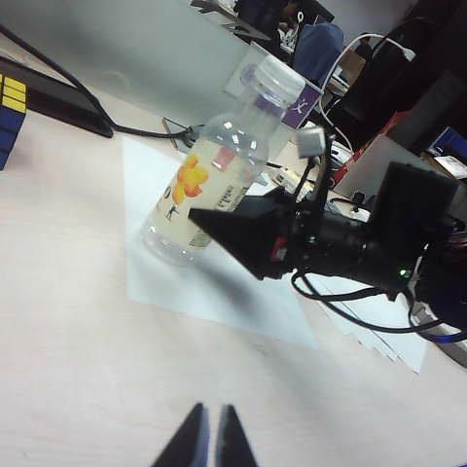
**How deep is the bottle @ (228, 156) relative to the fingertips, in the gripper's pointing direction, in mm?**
288 mm.

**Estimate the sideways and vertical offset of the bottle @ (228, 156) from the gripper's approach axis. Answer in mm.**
Left by 18 mm and down by 41 mm.

